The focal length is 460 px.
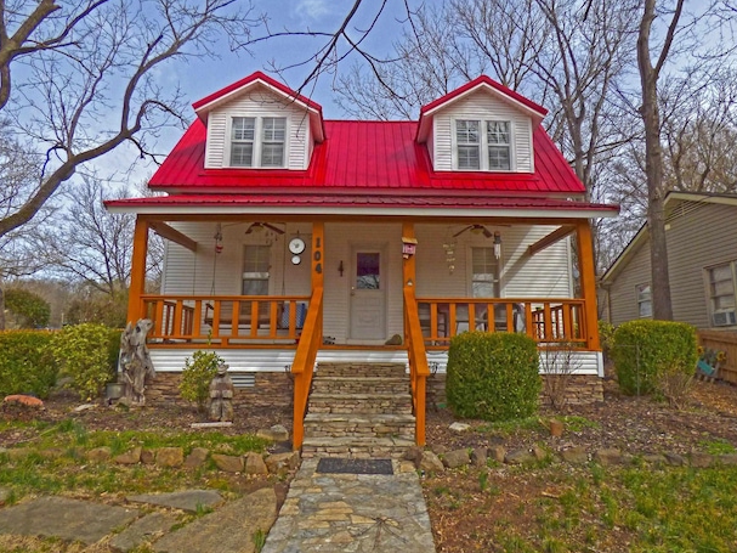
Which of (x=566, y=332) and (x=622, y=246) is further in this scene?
(x=622, y=246)

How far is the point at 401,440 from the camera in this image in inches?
208

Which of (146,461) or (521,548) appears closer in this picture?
(521,548)

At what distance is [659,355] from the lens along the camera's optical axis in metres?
6.83

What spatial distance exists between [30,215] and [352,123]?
29.8 feet

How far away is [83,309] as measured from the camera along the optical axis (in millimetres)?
17445

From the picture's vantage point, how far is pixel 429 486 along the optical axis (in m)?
4.20

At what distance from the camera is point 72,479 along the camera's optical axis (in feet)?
14.0

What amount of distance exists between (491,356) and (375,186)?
4.58 m

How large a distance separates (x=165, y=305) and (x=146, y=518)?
16.8ft

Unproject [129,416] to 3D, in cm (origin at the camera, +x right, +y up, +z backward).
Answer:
(-319, -186, -624)

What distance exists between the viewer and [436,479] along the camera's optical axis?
4.36 metres

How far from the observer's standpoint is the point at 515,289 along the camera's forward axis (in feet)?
31.3

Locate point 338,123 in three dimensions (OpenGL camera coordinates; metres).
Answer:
(-0.80, 4.01, -12.12)

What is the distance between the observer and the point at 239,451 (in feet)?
16.0

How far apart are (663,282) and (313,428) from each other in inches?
335

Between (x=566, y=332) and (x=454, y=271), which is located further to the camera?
(x=454, y=271)

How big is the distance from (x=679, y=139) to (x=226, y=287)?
17678 mm

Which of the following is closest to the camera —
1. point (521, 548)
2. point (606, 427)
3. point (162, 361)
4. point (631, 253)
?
point (521, 548)

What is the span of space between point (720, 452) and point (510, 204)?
4.19 m

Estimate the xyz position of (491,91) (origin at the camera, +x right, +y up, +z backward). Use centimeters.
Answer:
(258, 388, -970)

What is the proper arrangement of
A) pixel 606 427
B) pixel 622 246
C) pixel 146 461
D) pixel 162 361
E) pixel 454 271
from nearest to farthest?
pixel 146 461, pixel 606 427, pixel 162 361, pixel 454 271, pixel 622 246

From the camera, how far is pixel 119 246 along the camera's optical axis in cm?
2808
